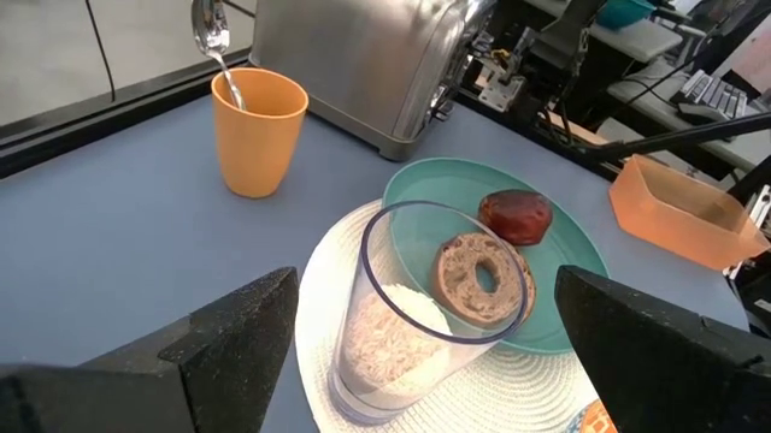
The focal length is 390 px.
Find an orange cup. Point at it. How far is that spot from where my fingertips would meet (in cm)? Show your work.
Where the fingertips would meet: pixel (424, 288), depth ≈ 11.0 cm
Orange cup: pixel (258, 131), depth ≈ 32.3 cm
Ahead = object depth - fingertip depth = 32.3 - 11.0 = 21.3 cm
Right of the fingertips ≈ -11.8 cm
Down from the fingertips ≈ -9.3 cm
Distance = √(ahead² + right² + down²) = √(21.3² + (-11.8)² + (-9.3)²) = 26.1 cm
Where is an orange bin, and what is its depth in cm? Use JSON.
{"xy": [676, 211], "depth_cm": 52.2}
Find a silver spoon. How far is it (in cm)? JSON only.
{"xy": [218, 43], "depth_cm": 32.1}
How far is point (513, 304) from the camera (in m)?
0.191
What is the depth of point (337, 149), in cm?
48.5
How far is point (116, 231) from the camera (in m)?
0.315
